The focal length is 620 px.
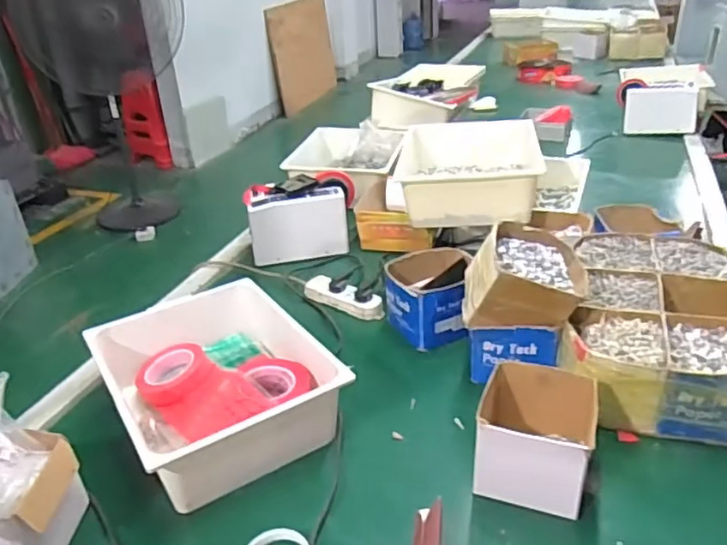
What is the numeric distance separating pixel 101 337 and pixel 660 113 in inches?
70.23

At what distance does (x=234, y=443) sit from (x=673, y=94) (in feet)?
5.88

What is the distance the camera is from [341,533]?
2.433ft

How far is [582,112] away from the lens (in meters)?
2.47

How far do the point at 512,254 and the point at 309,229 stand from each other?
548mm

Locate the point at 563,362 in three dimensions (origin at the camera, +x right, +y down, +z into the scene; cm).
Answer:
(28.8, 13.0, 89.4)

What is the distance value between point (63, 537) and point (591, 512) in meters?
0.63

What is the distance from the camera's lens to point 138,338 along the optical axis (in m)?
1.01

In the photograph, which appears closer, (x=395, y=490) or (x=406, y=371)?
(x=395, y=490)

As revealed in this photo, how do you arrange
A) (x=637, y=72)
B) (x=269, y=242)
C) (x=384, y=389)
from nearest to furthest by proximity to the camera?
(x=384, y=389) < (x=269, y=242) < (x=637, y=72)

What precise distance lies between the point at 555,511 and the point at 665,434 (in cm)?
22.4

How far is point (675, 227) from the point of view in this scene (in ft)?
3.98

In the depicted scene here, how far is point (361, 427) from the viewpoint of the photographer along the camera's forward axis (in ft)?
2.95

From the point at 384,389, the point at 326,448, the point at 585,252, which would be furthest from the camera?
the point at 585,252

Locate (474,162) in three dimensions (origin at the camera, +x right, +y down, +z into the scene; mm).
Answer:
(260, -258, 1451)

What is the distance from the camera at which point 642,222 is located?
1228mm

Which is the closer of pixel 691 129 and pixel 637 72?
pixel 691 129

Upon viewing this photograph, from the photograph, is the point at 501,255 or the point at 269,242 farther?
the point at 269,242

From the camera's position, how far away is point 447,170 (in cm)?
145.8

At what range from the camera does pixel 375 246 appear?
141.6cm

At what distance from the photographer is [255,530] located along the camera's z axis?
75.6 centimetres

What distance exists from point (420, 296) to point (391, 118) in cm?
95.8

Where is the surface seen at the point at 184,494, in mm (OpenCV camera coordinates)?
(-220, 272, 762)
